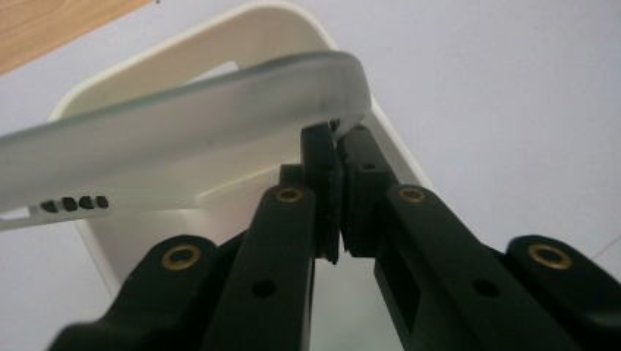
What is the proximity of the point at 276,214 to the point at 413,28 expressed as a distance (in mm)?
199

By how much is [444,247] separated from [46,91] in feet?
0.819

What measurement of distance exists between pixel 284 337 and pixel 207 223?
148 millimetres

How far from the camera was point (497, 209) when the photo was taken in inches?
7.61

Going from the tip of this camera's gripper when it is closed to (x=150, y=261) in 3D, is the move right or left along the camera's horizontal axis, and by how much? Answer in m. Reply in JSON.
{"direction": "left", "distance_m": 0.036}

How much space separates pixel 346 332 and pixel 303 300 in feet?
0.456

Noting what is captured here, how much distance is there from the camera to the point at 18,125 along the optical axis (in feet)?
0.647

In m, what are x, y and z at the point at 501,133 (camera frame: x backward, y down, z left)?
(-0.204, -0.027, -0.123)

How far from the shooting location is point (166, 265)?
0.061 meters

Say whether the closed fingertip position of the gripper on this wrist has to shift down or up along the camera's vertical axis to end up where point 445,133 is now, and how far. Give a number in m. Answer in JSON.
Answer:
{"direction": "up", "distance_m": 0.022}

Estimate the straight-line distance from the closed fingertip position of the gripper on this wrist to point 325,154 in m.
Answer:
0.012

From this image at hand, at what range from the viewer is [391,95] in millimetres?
208

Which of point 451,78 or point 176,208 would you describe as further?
point 451,78

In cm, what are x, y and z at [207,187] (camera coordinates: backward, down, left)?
(-18.3, 0.7, 6.0)

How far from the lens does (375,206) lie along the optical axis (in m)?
0.088

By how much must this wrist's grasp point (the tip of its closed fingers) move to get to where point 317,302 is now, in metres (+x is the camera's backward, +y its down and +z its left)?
(-0.069, 0.075, 0.001)

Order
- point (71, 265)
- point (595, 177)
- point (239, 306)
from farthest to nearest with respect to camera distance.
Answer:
point (595, 177) → point (71, 265) → point (239, 306)

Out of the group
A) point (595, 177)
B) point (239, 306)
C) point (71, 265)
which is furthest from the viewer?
point (595, 177)

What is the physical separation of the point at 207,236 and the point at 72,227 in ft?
0.264

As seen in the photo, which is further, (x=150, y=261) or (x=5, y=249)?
(x=5, y=249)

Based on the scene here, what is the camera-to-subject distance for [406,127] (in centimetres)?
20.3

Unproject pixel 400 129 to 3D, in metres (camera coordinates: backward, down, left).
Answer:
(-0.203, -0.030, -0.057)

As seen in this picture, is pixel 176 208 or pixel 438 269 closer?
pixel 438 269

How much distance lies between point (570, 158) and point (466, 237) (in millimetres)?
192

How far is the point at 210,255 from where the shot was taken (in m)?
0.064

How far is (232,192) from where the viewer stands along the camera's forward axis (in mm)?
188

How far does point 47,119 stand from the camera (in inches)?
7.80
